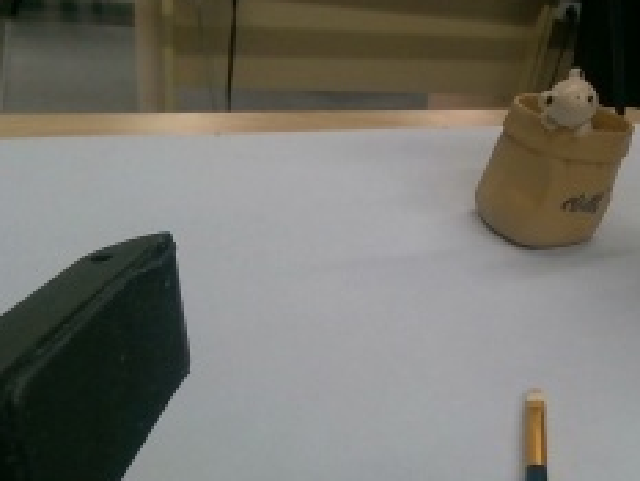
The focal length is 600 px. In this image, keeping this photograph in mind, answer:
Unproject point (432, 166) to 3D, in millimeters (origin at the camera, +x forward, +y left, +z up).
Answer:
(447, -86, 56)

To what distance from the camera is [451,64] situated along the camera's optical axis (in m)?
1.844

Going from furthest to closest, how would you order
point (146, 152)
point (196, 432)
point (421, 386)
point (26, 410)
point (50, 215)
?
point (146, 152) > point (50, 215) > point (421, 386) > point (196, 432) > point (26, 410)

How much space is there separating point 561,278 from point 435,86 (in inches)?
64.82

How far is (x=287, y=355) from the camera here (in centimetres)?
25.4

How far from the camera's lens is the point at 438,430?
22.3 cm

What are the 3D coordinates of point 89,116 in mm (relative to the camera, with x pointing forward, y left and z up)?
(507, 179, 98)

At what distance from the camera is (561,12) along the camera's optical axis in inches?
71.97

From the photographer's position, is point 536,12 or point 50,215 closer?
point 50,215

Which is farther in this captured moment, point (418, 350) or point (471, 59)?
point (471, 59)

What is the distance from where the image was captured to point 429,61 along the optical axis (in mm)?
1817

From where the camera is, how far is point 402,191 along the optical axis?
40.4 centimetres

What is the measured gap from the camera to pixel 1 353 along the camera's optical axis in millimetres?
67

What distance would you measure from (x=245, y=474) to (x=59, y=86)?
8.808 ft

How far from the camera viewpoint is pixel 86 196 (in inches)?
14.07

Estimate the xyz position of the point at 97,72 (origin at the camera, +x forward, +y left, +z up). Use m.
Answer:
(2.799, 0.952, 0.733)

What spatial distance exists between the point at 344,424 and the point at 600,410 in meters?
0.109

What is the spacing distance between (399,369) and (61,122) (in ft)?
1.188

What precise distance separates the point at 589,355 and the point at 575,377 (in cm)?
2.1

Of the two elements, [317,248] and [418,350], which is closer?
[418,350]

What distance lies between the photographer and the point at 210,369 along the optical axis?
24.4cm

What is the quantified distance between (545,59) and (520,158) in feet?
5.837

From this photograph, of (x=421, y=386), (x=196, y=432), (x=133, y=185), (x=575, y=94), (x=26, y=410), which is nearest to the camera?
(x=26, y=410)
